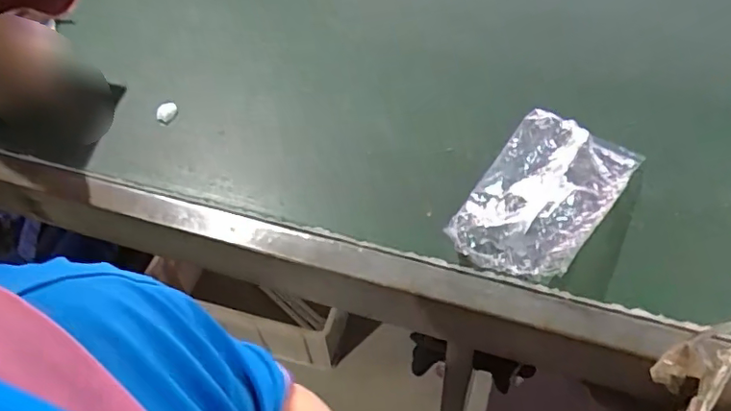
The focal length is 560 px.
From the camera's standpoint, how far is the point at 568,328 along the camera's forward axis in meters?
0.650

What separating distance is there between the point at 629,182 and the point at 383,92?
58.3 cm

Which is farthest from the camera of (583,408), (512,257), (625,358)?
(583,408)

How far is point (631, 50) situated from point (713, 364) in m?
0.743

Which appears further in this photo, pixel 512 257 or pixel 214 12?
pixel 214 12

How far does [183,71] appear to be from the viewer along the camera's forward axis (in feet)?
4.079

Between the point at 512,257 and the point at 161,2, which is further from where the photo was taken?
the point at 161,2

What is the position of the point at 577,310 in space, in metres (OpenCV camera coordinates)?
(0.252, 0.125, 0.662)

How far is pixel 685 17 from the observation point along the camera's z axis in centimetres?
105.0

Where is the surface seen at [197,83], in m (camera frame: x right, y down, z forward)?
(-0.363, -0.265, 1.205)

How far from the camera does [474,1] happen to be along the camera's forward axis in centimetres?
116.8

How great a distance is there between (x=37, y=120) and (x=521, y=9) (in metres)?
0.914

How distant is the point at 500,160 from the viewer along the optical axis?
0.775 metres

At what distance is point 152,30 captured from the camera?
1.255 m

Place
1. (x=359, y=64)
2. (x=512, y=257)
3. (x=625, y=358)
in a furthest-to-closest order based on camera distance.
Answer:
(x=359, y=64) > (x=512, y=257) > (x=625, y=358)

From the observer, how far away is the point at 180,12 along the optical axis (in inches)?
49.64

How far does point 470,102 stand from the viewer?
1.110 meters

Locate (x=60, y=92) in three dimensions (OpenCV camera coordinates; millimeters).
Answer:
(-474, -175, 865)

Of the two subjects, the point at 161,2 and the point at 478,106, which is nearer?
the point at 478,106

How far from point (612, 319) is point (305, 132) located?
0.734m

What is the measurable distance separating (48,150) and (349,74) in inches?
24.13

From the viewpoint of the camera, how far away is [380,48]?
1.213 meters

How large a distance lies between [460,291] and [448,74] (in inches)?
22.90
